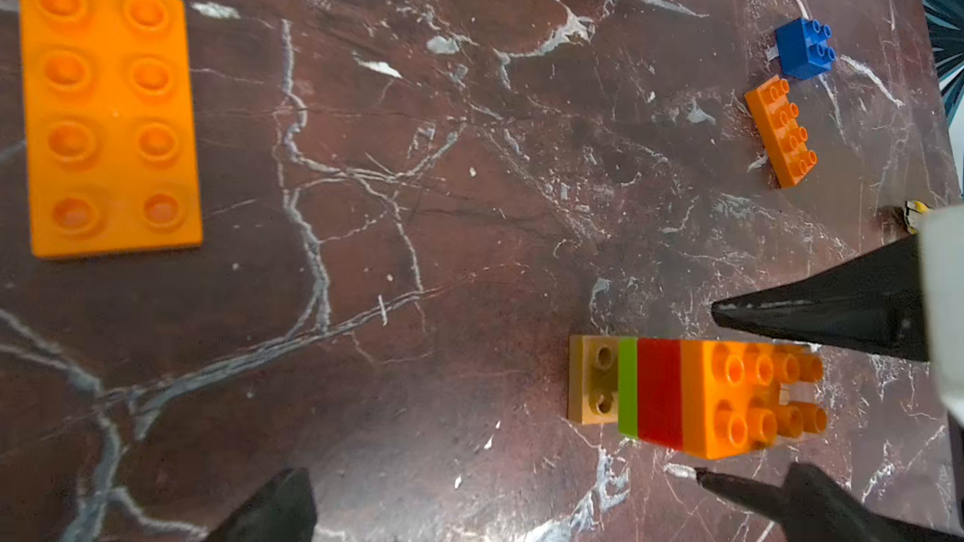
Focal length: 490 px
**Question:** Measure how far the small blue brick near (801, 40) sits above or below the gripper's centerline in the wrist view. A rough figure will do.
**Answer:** 4 cm up

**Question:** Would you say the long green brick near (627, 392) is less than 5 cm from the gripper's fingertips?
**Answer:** no

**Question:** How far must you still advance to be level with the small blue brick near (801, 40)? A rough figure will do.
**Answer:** 29 cm

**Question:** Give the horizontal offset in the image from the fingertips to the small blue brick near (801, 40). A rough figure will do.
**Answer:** 18 cm right

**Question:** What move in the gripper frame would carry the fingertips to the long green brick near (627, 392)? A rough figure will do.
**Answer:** 3 cm right, 5 cm down, 7 cm forward

